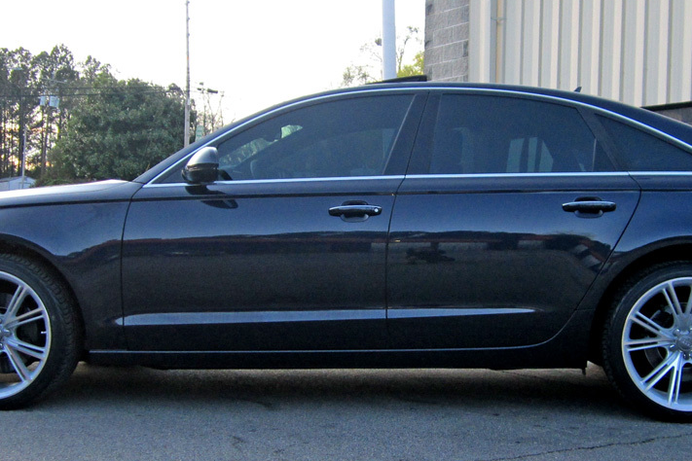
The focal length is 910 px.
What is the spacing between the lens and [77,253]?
4.44 m

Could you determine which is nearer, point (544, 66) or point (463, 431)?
point (463, 431)

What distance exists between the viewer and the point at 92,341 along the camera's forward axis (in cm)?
446

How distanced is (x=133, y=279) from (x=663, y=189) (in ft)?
8.42

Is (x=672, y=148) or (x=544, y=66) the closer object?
(x=672, y=148)

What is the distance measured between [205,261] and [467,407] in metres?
1.50

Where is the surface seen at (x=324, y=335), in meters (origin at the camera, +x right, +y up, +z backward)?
(-0.10, -0.49, -4.33)

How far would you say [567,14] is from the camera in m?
11.7

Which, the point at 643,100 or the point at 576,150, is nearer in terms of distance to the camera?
the point at 576,150

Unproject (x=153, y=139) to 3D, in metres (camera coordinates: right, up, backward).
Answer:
(-12.18, 5.78, -57.95)

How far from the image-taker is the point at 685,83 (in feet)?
33.6

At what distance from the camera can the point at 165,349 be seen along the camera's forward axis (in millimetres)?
4419

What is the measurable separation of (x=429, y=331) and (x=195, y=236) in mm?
1202

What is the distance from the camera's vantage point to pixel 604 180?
4.34 meters

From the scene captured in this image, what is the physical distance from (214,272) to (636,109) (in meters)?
2.27

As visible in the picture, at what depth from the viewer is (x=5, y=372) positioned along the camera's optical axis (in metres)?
4.68

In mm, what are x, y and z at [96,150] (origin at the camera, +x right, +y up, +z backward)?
(-15808, 5131, -58343)

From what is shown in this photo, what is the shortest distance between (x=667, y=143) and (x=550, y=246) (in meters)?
0.83

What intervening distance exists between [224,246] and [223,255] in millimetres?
42

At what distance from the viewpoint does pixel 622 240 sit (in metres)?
4.24

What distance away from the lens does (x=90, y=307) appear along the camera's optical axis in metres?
4.44
